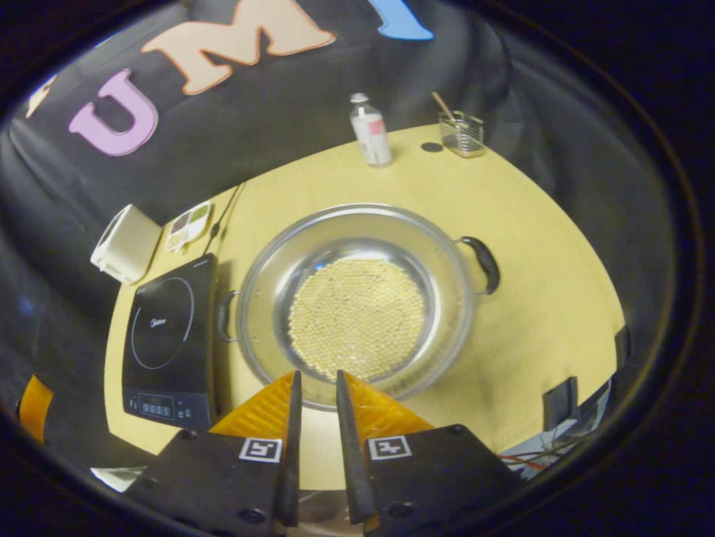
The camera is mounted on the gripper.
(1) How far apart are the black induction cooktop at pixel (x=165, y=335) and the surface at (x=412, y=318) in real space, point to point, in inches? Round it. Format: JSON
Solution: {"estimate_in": 15}
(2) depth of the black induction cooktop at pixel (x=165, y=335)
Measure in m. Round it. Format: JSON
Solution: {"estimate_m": 0.28}
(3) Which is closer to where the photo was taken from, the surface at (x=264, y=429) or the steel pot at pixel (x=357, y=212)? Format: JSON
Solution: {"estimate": "surface at (x=264, y=429)"}
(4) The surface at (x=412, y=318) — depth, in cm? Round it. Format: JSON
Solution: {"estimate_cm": 29}
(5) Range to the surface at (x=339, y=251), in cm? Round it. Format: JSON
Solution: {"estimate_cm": 35}
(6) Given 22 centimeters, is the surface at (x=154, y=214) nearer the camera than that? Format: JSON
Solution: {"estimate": false}
